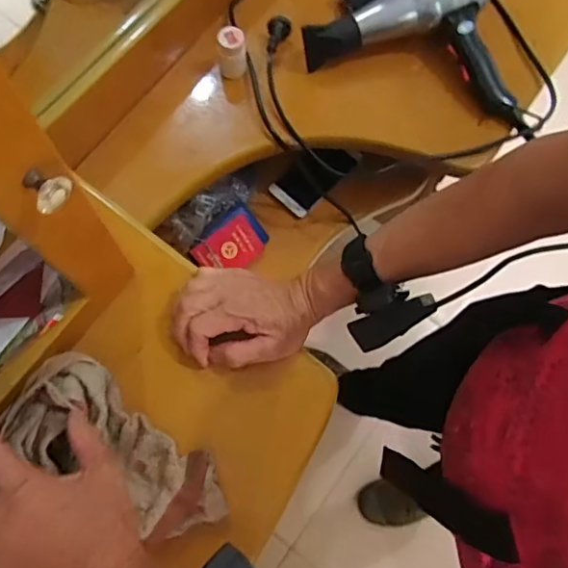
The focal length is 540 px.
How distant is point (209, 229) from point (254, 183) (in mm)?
107

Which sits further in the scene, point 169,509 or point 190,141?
point 190,141

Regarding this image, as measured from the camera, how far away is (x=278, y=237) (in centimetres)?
79.4

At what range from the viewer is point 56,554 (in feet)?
1.10

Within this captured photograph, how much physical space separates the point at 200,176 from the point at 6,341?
0.34 metres

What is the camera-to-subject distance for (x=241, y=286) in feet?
1.59

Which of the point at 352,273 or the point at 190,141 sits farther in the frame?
the point at 190,141

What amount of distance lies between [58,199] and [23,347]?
213 millimetres

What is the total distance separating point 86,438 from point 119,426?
0.07 metres

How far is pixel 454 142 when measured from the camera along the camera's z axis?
0.71m

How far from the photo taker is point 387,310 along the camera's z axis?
47.0 centimetres

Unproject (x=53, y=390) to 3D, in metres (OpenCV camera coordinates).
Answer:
(-0.186, 0.083, 0.421)

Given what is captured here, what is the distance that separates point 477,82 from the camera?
2.308ft

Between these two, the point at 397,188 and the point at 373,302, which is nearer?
the point at 373,302

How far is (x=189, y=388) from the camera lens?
1.627 feet

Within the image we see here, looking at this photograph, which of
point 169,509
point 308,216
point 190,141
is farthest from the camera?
point 308,216

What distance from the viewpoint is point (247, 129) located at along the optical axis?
72.4cm

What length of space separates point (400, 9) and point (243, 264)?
15.43 inches

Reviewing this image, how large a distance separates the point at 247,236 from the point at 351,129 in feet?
0.66

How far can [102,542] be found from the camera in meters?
0.34

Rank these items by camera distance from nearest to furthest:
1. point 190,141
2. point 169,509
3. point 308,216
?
point 169,509 < point 190,141 < point 308,216

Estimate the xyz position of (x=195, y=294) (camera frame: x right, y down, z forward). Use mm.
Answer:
(-83, 7, 485)

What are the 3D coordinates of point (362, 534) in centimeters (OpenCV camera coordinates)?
(16.2, 54.6, 126.6)
